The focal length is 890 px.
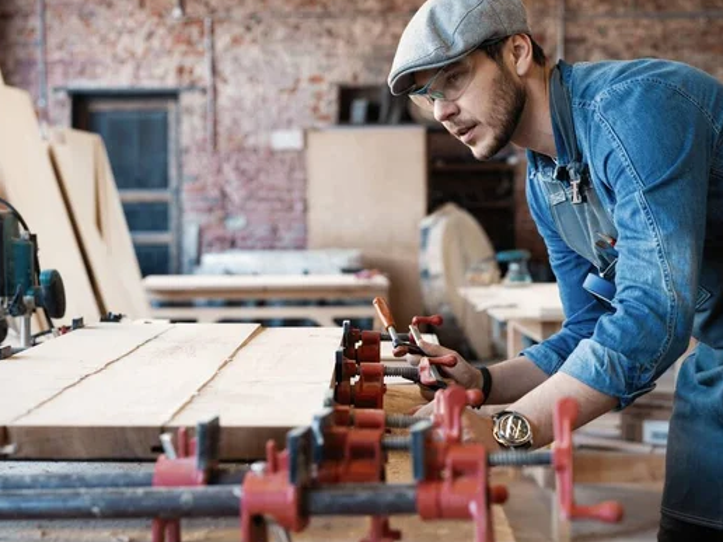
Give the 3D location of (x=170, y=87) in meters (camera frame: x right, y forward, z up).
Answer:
(-1.50, 7.04, 1.44)

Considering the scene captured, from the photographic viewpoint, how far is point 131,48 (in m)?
7.04

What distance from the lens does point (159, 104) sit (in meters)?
7.13

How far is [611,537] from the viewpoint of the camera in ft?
10.9

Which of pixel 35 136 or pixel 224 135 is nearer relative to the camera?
pixel 35 136

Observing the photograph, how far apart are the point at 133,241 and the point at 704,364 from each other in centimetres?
614

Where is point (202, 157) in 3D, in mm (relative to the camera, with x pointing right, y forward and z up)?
(-1257, 7074, 897)

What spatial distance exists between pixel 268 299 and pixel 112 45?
3.02 meters

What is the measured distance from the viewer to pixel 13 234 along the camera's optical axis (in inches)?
86.2

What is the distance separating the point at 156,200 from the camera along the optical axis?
715cm

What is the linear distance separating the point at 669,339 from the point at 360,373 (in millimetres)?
462

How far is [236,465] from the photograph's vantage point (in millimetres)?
1221

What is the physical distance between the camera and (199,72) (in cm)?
703

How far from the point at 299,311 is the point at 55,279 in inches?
111

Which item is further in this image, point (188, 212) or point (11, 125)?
point (188, 212)

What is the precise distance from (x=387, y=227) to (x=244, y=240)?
119cm

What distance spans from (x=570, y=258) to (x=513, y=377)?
0.26m

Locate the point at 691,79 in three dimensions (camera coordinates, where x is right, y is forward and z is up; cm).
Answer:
(49, 132, 29)

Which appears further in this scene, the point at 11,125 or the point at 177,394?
the point at 11,125

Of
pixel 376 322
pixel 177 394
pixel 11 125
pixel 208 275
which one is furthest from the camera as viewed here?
pixel 208 275

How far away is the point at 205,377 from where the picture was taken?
1328 millimetres

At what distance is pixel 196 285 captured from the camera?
519 cm

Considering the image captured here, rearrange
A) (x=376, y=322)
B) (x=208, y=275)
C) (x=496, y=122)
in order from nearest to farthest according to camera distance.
(x=496, y=122), (x=376, y=322), (x=208, y=275)
